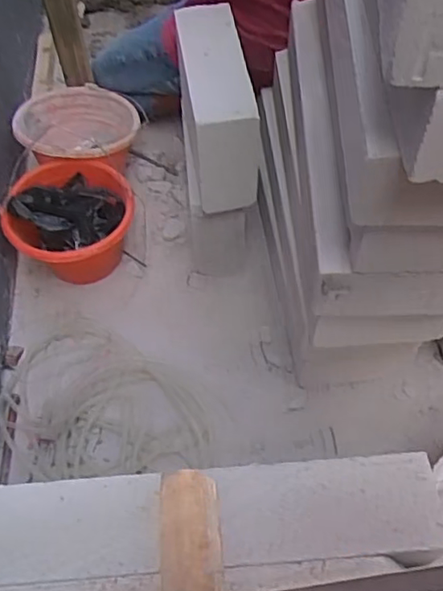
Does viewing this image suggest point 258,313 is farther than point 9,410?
Yes

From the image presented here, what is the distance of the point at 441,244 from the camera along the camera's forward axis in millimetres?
713

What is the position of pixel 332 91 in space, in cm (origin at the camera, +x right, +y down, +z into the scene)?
(16.2, -29.7, 91.4)

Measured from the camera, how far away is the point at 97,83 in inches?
54.13

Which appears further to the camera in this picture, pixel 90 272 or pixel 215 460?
pixel 90 272

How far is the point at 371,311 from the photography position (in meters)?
0.842

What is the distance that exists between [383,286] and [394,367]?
36.3 centimetres

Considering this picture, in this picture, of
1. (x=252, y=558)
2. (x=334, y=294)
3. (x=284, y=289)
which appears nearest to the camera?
(x=252, y=558)

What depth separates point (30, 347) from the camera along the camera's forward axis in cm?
113.8

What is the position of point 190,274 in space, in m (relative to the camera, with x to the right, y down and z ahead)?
(-0.063, -0.042, 1.252)

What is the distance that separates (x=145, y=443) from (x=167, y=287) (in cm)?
33.8

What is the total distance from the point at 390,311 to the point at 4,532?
0.557 meters

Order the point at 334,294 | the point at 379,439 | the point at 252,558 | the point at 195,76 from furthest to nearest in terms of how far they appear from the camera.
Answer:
the point at 379,439, the point at 195,76, the point at 334,294, the point at 252,558

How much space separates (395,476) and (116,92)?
103.4 centimetres

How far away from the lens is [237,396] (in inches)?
43.16

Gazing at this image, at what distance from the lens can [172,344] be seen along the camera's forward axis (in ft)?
3.777

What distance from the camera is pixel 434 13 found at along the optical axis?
44.0cm

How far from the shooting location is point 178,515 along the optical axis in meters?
0.344

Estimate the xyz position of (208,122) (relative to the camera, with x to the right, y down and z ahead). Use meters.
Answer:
(-0.020, -0.260, 0.938)

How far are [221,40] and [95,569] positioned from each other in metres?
0.842

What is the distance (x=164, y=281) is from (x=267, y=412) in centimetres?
35.5

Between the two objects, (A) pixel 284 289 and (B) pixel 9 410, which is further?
(A) pixel 284 289

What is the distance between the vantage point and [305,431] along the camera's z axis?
3.470 ft
